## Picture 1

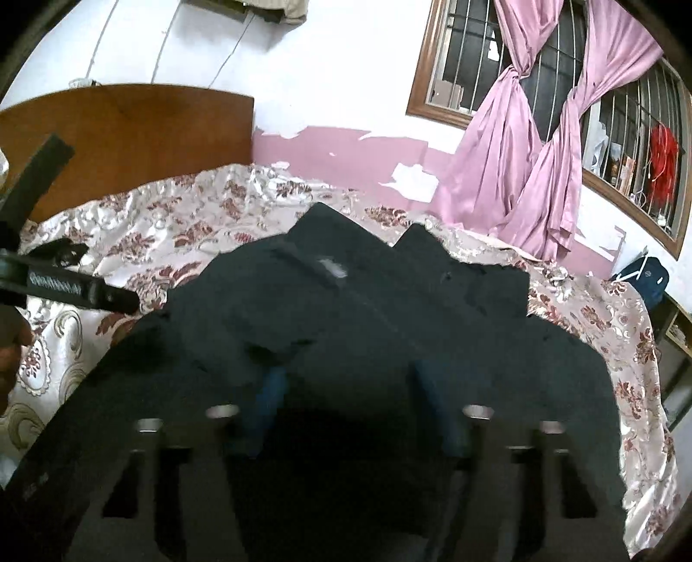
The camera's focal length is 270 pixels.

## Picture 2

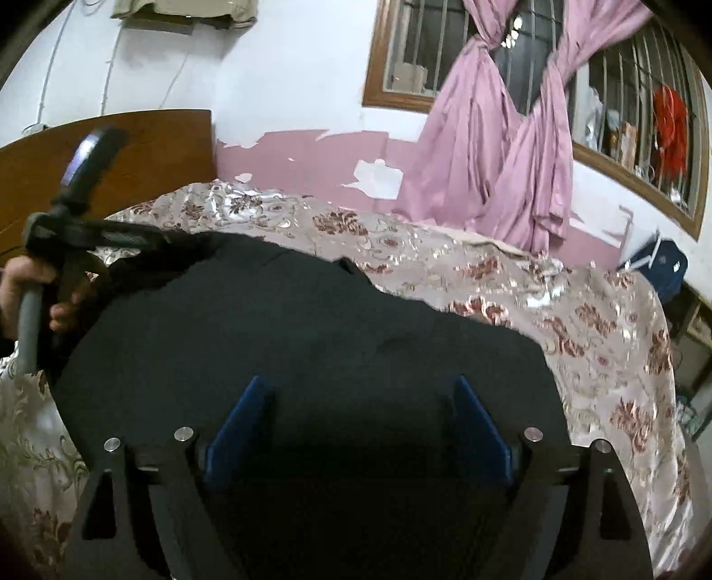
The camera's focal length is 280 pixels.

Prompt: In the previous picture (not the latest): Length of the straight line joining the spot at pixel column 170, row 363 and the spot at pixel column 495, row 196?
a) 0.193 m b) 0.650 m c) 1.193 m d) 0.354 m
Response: c) 1.193 m

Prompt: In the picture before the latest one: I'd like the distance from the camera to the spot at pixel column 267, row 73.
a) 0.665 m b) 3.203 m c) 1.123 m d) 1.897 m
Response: c) 1.123 m

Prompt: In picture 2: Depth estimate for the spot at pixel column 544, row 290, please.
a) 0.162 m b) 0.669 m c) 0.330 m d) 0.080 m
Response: b) 0.669 m

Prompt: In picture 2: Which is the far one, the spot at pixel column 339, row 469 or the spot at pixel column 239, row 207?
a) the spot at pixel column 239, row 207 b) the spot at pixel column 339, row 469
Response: a) the spot at pixel column 239, row 207

